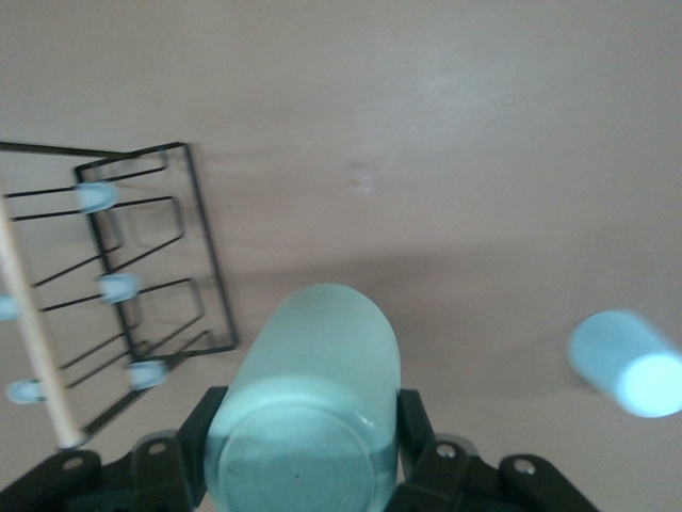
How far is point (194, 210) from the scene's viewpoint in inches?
17.16

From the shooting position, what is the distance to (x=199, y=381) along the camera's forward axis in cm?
47.8

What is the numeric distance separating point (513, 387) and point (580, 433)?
0.284 ft

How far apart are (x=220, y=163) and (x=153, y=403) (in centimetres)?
29.9

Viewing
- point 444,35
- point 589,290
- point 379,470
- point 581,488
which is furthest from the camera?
point 581,488

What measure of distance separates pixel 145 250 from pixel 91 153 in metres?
0.121

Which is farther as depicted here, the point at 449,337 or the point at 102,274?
the point at 102,274

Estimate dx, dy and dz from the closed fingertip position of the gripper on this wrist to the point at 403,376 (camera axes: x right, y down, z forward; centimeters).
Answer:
(7.5, 6.7, 27.9)

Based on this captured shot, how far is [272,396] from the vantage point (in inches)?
4.43

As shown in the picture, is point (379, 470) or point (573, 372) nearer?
point (379, 470)

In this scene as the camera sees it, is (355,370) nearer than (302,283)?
Yes

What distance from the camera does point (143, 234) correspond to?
1.472 feet

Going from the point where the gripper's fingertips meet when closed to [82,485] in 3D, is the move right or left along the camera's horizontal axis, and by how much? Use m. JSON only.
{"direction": "left", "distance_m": 0.053}

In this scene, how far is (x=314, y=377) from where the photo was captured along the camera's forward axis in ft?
0.385

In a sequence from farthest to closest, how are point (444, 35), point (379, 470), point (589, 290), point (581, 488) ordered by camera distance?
point (581, 488)
point (589, 290)
point (444, 35)
point (379, 470)

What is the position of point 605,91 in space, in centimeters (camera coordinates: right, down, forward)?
(23.4, -14.8, 36.4)

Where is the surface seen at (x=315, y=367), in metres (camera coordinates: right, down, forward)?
(-0.008, 0.033, 0.123)

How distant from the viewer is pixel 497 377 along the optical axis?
429 millimetres

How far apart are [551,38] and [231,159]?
0.318m

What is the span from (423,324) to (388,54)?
26.6 centimetres

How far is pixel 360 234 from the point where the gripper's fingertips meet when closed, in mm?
270

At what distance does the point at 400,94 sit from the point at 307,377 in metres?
0.335

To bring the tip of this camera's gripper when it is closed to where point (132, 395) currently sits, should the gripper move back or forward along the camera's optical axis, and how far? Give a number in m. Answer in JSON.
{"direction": "forward", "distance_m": 0.195}

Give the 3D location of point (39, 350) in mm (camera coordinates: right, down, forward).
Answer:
(-216, 66, 291)

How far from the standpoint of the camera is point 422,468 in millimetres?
105

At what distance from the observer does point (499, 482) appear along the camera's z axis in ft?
0.342

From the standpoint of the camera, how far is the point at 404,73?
38.3cm
